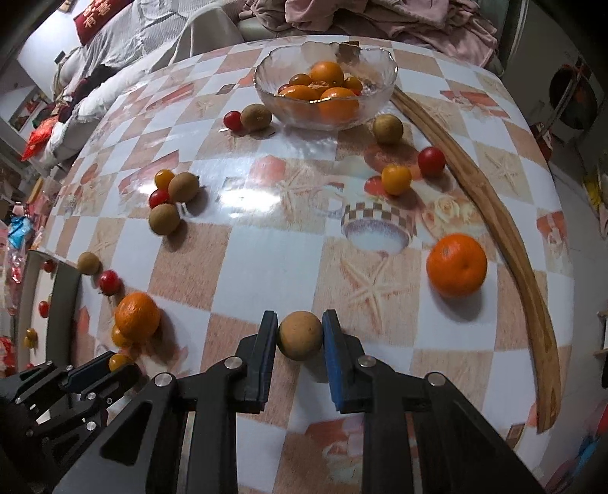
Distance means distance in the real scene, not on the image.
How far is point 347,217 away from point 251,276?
0.246 feet

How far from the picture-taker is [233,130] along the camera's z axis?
0.20 m

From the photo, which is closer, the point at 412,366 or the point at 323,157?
the point at 412,366

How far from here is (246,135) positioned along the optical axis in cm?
19.4

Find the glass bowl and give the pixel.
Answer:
(379, 95)

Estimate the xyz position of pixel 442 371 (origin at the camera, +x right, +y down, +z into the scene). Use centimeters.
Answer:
(9.1, 7.1, 11.4)

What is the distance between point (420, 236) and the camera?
0.466 feet

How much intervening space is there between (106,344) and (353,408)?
0.22 metres

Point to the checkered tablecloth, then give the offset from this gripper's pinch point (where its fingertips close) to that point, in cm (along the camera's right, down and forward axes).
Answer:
(266,247), offset (-2.3, -4.4, 2.7)

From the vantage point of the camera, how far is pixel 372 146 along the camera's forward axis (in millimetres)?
169

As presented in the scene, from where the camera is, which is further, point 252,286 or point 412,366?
point 252,286

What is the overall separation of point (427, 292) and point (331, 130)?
5.60 inches

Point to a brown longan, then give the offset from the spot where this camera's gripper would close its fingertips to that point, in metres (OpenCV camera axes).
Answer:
(300, 335), offset (0.000, 0.002, -0.016)

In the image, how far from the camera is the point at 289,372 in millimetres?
129

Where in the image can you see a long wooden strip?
(505, 228)

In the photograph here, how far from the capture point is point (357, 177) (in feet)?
0.53

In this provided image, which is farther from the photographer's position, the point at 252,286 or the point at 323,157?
the point at 323,157

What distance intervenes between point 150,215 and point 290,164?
119mm

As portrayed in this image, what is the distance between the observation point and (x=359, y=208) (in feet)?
0.51

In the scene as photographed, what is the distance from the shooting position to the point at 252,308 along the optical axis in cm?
14.5

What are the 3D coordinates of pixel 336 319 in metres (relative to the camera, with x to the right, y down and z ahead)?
(0.018, 0.029, 0.110)
